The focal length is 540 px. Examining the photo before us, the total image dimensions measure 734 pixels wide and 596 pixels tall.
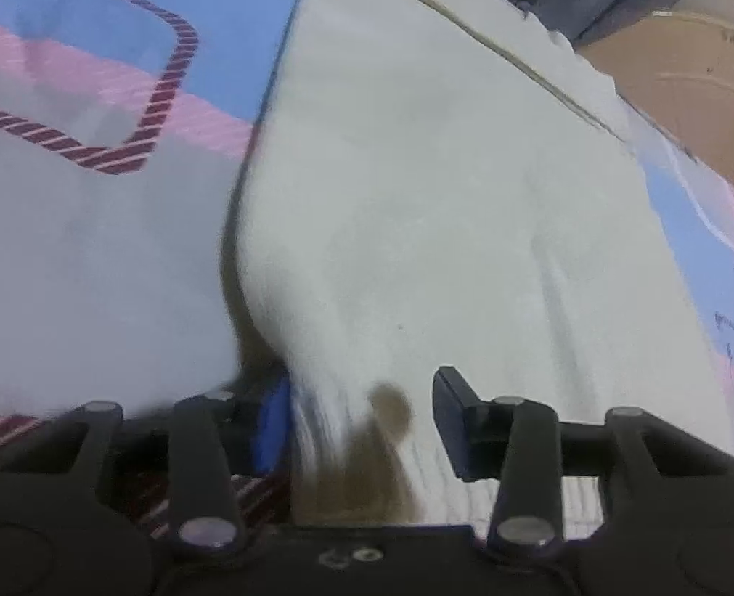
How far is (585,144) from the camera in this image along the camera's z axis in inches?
16.56

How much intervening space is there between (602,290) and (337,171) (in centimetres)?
18.4

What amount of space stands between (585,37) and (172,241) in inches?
58.30

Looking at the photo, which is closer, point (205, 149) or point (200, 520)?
point (200, 520)

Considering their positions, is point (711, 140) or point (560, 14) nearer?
point (560, 14)

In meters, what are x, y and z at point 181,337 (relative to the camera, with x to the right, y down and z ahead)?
(-0.054, 0.012, 0.152)

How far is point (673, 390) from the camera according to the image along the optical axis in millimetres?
299

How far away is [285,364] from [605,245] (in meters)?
0.264

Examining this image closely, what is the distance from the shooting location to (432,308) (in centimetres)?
21.6

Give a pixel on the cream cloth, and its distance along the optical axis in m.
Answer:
[425,192], 0.251 m

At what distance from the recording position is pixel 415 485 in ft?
0.520

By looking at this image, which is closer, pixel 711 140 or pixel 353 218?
pixel 353 218

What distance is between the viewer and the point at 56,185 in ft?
0.492

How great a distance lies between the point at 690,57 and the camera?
54.80 inches

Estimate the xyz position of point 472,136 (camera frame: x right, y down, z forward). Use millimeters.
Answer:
(63, -96, 309)

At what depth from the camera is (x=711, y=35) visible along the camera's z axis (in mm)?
1319

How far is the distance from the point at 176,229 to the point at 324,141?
3.43 inches

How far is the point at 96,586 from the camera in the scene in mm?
50

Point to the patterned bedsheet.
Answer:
(18,229)
